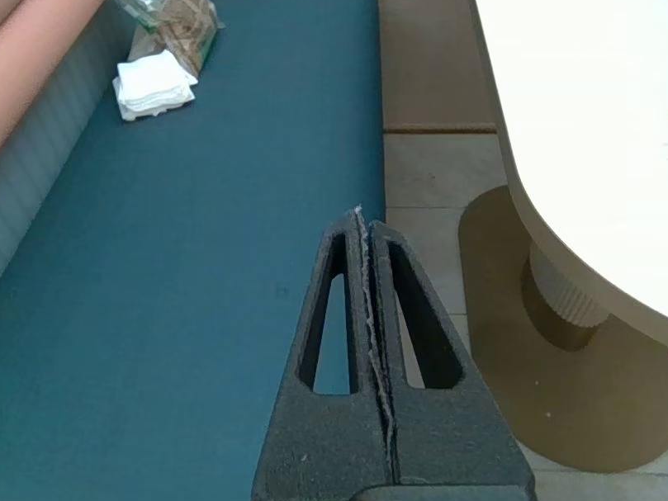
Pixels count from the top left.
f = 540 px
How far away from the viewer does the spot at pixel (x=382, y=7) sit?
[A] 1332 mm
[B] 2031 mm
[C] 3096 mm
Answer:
[A] 1332 mm
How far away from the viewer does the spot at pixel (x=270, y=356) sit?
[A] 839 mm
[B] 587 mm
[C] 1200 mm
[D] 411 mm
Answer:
[B] 587 mm
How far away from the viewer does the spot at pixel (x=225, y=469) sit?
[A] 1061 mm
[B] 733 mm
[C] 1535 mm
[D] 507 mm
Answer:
[D] 507 mm
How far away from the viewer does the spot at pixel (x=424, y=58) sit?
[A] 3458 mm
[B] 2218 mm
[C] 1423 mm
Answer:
[C] 1423 mm
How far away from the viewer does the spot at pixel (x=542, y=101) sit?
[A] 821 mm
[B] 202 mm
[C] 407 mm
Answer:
[C] 407 mm
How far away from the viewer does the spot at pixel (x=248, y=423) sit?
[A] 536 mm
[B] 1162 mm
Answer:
[A] 536 mm
